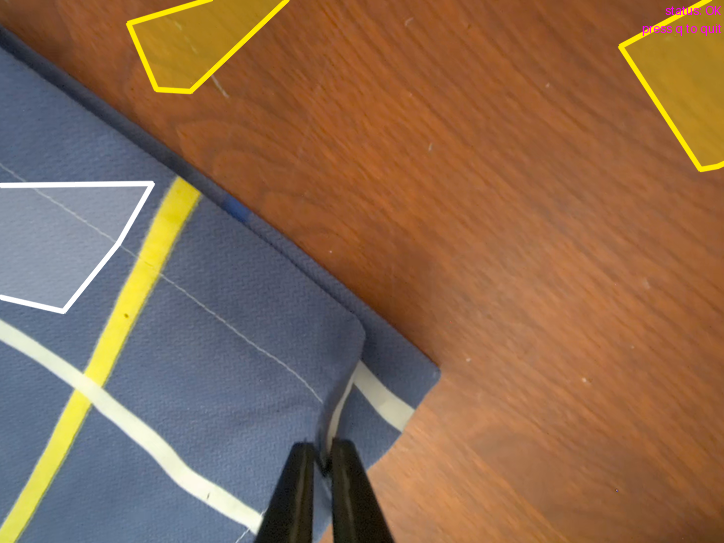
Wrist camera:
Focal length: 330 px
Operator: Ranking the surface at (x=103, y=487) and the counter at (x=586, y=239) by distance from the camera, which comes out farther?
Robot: the surface at (x=103, y=487)
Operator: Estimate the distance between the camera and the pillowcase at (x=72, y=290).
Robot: 10.9 cm
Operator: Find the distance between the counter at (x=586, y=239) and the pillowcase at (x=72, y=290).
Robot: 16.9 cm
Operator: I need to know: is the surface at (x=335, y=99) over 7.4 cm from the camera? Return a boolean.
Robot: true
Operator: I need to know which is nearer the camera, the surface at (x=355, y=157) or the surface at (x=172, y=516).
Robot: the surface at (x=355, y=157)
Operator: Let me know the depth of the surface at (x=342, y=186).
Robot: 10.5 cm
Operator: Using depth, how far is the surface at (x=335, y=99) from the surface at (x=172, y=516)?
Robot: 16.1 cm
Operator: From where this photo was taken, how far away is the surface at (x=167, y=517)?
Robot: 12.9 cm
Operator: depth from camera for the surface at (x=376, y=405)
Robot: 11.7 cm
